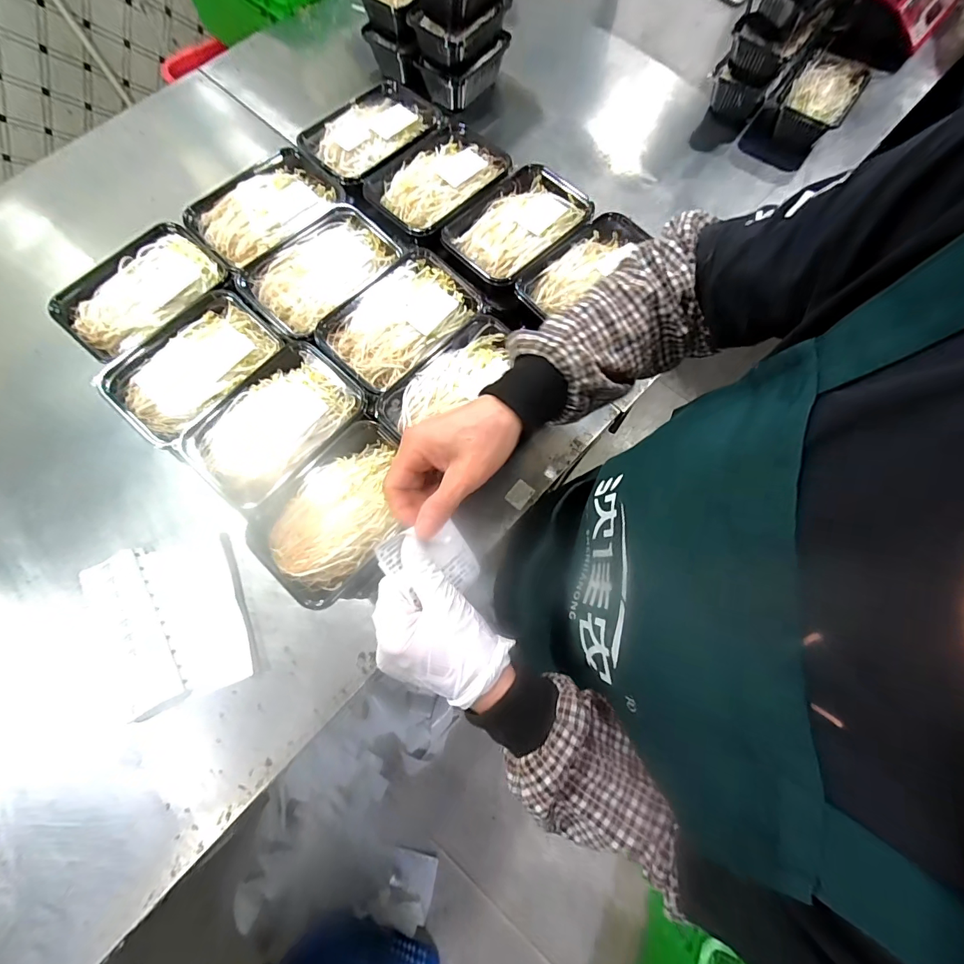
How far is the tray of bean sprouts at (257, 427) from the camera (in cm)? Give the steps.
Edge pixels: (207, 482), (335, 368)
True size ≈ 18.8 cm
Size in pixels = √((335 - 207)² + (482 - 368)²) = 171 px
Focal length ≈ 430 px
Distance from the camera = focal length × true size / size in pixels = 430 × 18.8 / 171 = 47.3 cm
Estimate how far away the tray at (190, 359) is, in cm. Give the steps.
Edge pixels: (126, 419), (251, 312)
True size ≈ 18.9 cm
Size in pixels = √((251 - 126)² + (419 - 312)²) = 165 px
Distance from the camera = focal length × true size / size in pixels = 430 × 18.9 / 165 = 49.3 cm
